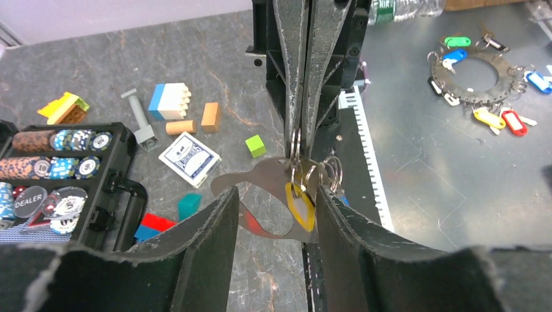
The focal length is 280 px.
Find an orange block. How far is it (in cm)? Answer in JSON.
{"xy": [211, 110], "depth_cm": 50.9}
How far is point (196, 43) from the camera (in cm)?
63.8
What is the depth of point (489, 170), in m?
0.427
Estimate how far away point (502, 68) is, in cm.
50.5
